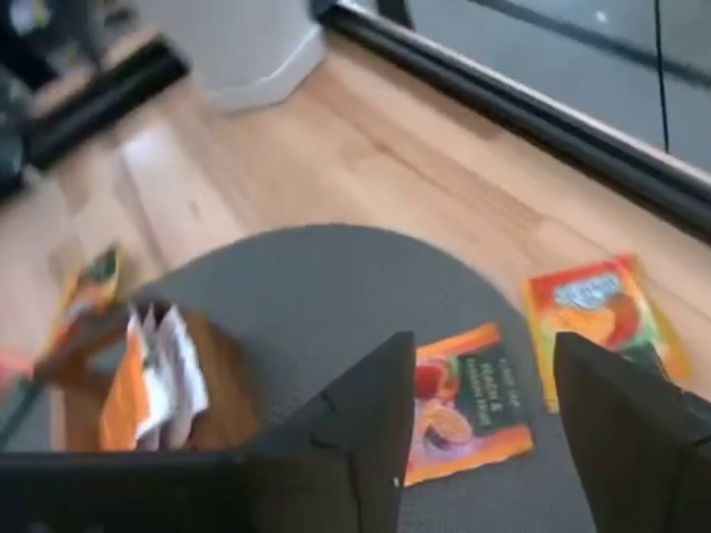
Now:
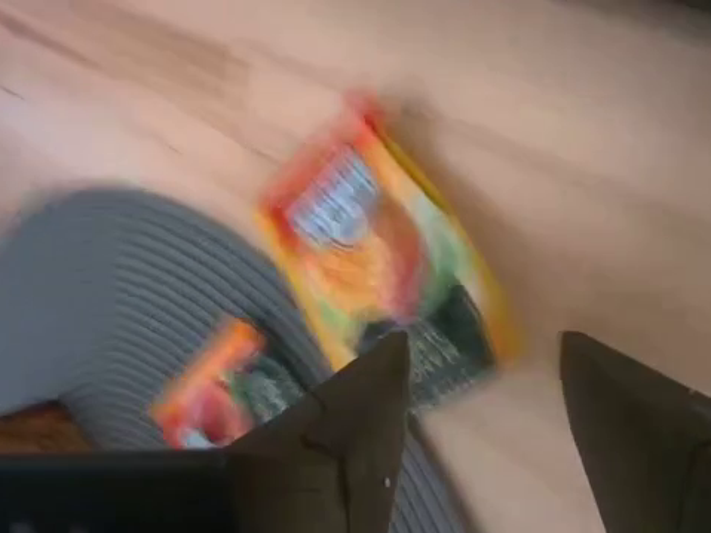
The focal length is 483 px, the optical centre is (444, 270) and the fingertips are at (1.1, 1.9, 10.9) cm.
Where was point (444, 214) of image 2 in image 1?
[652, 315]
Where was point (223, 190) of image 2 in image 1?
[502, 270]
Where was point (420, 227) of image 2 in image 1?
[641, 313]
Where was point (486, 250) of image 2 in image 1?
[671, 337]
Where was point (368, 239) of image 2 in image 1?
[602, 310]
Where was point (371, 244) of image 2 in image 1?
[603, 312]
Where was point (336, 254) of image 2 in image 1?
[576, 312]
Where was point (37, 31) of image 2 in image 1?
[400, 156]
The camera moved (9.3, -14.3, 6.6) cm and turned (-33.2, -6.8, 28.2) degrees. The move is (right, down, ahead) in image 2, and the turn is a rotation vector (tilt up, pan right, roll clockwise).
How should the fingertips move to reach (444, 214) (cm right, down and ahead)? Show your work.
Same point in image 1: (652, 315)
Lens distortion: small
Without the rotation = (652, 315) rotated by (33.2, 6.8, -28.2) degrees = (690, -142)
Disparity in y = -142 - 214 = -356 px
Pixels from centre = -142 - 270 = -412 px
Depth = (focal length * move down - pixels from centre * move ahead) / disparity = (483 * (-14.3) - (-412) * 6.6) / (-356) = (-6906.9 - (-2719.2)) / (-356) = -4187.7 / (-356) = 11.8 cm
Right of the camera = (x - centre x) * depth / focal length = (444 - 444) * 11.8 / 483 = 0.0 cm
Down from the camera = (y - centre y) * depth / focal length = (214 - 270) * 11.8 / 483 = -1.4 cm
Offset = (right, down, depth) - fingertips = (0.0, -1.4, 11.8) - (1.1, 1.9, 10.9) = (-1.1, -3.3, 0.9) cm
Is that point where the fingertips would close? no
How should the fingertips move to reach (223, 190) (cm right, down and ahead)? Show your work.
Same point in image 1: (502, 270)
Lens distortion: small
Without the rotation = (502, 270) rotated by (33.2, 6.8, -28.2) degrees = (490, -91)
Disparity in y = -91 - 190 = -281 px
Pixels from centre = -91 - 270 = -361 px
Depth = (focal length * move down - pixels from centre * move ahead) / disparity = (483 * (-14.3) - (-361) * 6.6) / (-281) = (-6906.9 - (-2382.6)) / (-281) = -4524.3 / (-281) = 16.1 cm
Right of the camera = (x - centre x) * depth / focal length = (223 - 444) * 16.1 / 483 = -7.4 cm
Down from the camera = (y - centre y) * depth / focal length = (190 - 270) * 16.1 / 483 = -2.7 cm
Offset = (right, down, depth) - fingertips = (-7.4, -2.7, 16.1) - (1.1, 1.9, 10.9) = (-8.5, -4.6, 5.2) cm
Is that point where the fingertips would close? no
